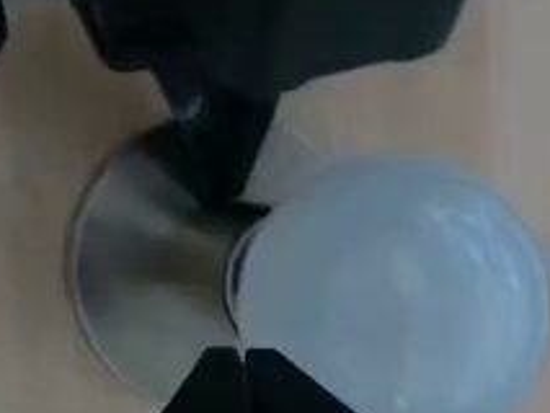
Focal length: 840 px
Would you say the spot at pixel 267,112 or the spot at pixel 264,52 is farther from the camera? The farther one is the spot at pixel 267,112.
Along the viewing direction, how far away is the spot at pixel 249,223 (millimeters)? It's roughly 269 millimetres from the lens.
In terms of distance to the camera, which is greater: the spot at pixel 246,6 or the spot at pixel 324,344? That's the spot at pixel 324,344.
Taking 100 millimetres as the threshold, is the spot at pixel 109,130 beyond it from the camera? Answer yes or no. Yes
Depth of the spot at pixel 107,303 from the viewer (millimeters)? Estimated at 264 millimetres.
What is the direct line distance between the spot at pixel 246,6 and the spot at pixel 109,130 (millimeters)? That's roughly 145 millimetres.
